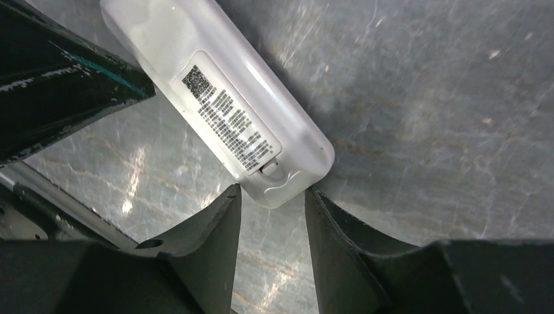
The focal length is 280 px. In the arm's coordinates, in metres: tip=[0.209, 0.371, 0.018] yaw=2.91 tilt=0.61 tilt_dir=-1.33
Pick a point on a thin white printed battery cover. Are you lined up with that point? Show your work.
Thin white printed battery cover: pixel (245, 139)
Going straight down, the gripper lands at: (272, 190)
Gap right in the picture ≈ -0.007 m
Gap up in the picture ≈ 0.031 m
Picture right, in the arm's axes = (cos(yaw), sin(yaw)) = (cos(2.91), sin(2.91)) = (-0.973, 0.230)
Picture up, in the arm's axes = (-sin(yaw), cos(yaw)) = (-0.230, -0.973)
Move = gap right * picture right + gap up * picture up = -0.007 * (-0.973, 0.230) + 0.031 * (-0.230, -0.973) = (0.000, -0.032) m
Goal = tip + move = (0.209, 0.371) + (0.000, -0.032) = (0.209, 0.339) m
Length of the move = sqrt(0.000^2 + (-0.032)^2) = 0.032 m
Lined up (within 0.02 m)? 0.032 >= 0.02, so no
